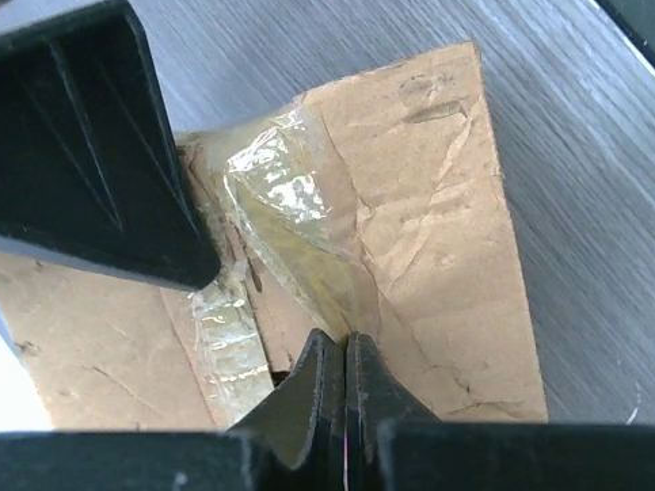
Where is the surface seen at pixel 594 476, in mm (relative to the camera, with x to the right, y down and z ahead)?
(16, 14, 31)

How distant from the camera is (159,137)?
0.148 metres

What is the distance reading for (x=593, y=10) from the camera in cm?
19.8

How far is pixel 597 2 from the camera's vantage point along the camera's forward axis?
0.648 ft

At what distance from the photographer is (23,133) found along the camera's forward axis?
0.404 ft

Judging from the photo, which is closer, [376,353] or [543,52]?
[376,353]

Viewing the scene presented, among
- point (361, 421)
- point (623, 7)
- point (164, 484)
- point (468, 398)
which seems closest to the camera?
point (164, 484)

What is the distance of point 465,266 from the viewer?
15.5cm

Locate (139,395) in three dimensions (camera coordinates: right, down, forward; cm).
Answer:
(-6.5, 5.2, 18.3)

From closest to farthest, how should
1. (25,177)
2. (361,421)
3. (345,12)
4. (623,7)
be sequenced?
(361,421) < (25,177) < (623,7) < (345,12)

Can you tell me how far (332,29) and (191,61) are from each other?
0.348 ft

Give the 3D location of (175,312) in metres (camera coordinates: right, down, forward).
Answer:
(-0.050, 0.022, 0.177)

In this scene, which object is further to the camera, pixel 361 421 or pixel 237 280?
pixel 237 280

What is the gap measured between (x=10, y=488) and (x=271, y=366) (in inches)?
5.74

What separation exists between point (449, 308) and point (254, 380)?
69 millimetres

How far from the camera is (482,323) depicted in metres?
0.158

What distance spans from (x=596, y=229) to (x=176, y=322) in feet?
0.565

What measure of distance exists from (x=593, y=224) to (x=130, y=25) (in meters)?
0.187

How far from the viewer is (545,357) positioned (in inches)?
9.92

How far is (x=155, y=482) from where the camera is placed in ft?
0.104

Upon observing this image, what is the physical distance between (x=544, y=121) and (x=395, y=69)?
103mm

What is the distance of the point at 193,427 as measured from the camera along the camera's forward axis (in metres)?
0.184

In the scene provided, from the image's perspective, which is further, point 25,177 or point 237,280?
point 237,280
